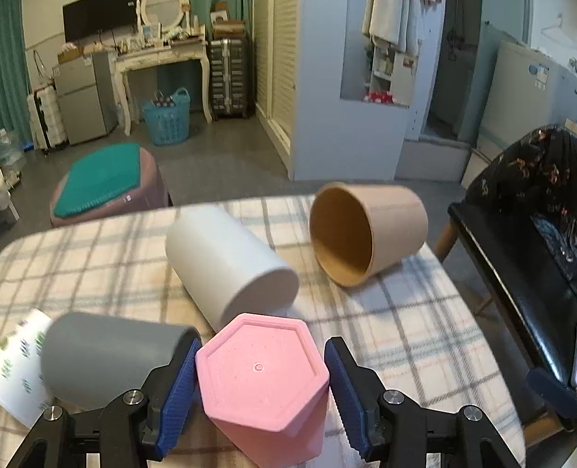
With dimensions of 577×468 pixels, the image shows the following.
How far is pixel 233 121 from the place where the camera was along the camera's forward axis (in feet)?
7.186

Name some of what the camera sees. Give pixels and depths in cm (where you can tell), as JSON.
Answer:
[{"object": "tan cup", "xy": [370, 236]}, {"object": "leaf-printed paper cup", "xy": [13, 379]}, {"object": "pink hexagonal cup", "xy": [266, 393], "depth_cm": 9.1}, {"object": "white cup", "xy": [226, 269], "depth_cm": 17.3}, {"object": "checked tablecloth", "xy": [388, 324], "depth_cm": 22.4}, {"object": "grey cup", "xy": [111, 361], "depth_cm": 11.6}]

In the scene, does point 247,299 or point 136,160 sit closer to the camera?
point 247,299

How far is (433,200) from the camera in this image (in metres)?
1.461

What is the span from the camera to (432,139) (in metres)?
1.448

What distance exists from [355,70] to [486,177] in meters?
0.791

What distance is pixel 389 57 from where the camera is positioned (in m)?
1.085

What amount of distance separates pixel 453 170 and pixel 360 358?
182.9 centimetres

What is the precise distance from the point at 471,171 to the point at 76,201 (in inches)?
78.49

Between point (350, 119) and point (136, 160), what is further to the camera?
point (350, 119)

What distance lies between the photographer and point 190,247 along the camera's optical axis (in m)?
0.196

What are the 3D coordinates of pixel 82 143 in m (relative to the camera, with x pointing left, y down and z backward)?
(1.787, -0.883, -1.966)

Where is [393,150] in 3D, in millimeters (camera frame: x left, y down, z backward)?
(-568, -460, -1423)

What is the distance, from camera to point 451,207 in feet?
1.661

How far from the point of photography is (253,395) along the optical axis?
0.294ft

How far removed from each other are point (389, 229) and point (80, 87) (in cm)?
258.7

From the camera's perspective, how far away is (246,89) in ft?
6.834

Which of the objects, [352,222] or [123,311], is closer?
[123,311]
